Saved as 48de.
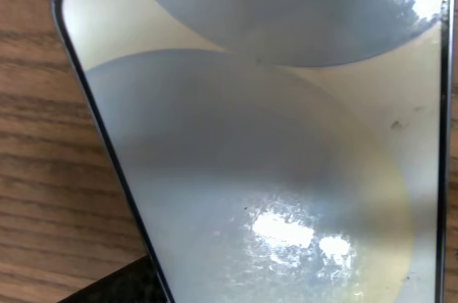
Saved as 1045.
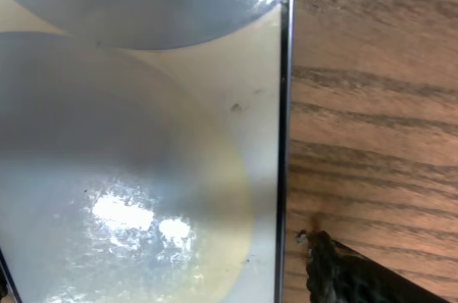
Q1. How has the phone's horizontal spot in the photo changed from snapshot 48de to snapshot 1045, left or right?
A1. Left.

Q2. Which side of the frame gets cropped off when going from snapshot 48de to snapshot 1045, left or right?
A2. Left.

